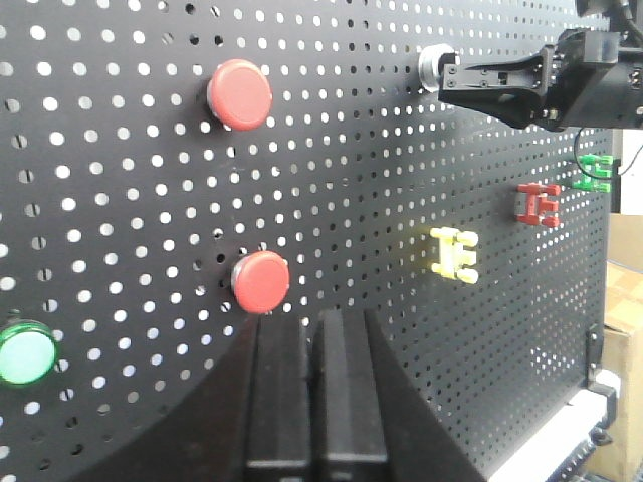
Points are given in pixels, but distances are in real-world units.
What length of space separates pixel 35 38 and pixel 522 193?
474mm

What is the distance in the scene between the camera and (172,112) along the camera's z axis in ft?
0.900

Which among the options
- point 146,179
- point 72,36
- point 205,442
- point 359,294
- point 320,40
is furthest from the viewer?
point 359,294

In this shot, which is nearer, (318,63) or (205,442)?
(205,442)

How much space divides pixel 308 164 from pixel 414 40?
5.62 inches

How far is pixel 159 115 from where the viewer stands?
270mm

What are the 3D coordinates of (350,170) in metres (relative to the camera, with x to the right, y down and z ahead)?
(0.030, -0.037, 0.372)

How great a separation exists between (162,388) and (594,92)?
328 millimetres

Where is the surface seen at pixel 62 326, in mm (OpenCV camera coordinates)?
(-123, 53, 249)

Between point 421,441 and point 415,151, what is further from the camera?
point 415,151

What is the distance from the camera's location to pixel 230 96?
26.8cm

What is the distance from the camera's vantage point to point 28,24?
0.225 m

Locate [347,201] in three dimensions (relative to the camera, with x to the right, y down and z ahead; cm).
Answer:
(2.8, -1.4, 37.5)

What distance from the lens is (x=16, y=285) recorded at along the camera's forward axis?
23.4 centimetres

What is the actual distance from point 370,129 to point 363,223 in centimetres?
7.3

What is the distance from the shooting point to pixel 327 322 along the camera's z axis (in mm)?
104

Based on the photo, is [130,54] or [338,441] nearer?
[338,441]

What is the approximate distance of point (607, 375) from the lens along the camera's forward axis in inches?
29.57

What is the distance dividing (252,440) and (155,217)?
219mm

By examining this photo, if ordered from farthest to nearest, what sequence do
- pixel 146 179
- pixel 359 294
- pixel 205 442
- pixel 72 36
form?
1. pixel 359 294
2. pixel 146 179
3. pixel 72 36
4. pixel 205 442

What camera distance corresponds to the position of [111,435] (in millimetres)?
270

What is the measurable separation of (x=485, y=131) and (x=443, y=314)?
0.599 feet

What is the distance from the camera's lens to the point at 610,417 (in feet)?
2.349
